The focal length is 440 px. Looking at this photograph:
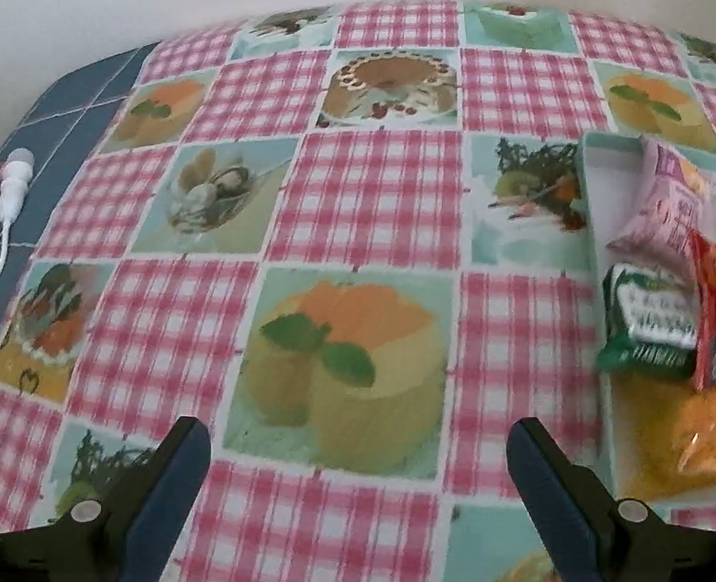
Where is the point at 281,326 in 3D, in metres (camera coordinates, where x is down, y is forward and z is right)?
(0.020, 0.243, -0.043)

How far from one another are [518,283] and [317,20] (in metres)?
0.360

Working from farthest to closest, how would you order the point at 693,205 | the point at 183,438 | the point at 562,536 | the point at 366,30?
the point at 366,30
the point at 693,205
the point at 183,438
the point at 562,536

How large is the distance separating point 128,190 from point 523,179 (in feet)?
1.046

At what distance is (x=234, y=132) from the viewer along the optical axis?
1.144ft

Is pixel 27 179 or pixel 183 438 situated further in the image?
pixel 27 179

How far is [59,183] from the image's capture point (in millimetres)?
376

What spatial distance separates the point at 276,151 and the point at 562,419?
272 mm

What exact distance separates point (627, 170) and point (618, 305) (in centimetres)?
14.2

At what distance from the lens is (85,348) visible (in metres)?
0.260

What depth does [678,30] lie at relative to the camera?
0.346 metres

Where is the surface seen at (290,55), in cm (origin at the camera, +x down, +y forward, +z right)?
(-23.5, 38.5, -6.7)

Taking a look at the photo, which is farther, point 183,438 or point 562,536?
point 183,438

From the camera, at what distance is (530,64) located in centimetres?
33.2

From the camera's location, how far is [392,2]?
1.322 feet

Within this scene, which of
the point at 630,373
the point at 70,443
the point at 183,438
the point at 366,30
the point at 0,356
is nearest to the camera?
the point at 183,438

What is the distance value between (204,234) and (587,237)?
0.837 ft

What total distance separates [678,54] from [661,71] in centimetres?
5.7

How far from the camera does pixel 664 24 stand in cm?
34.9

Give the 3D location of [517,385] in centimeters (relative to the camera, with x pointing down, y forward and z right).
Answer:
(4.7, 20.5, 8.0)

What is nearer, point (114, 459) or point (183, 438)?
point (183, 438)

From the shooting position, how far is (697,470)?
0.135 m

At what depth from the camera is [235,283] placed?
0.265m
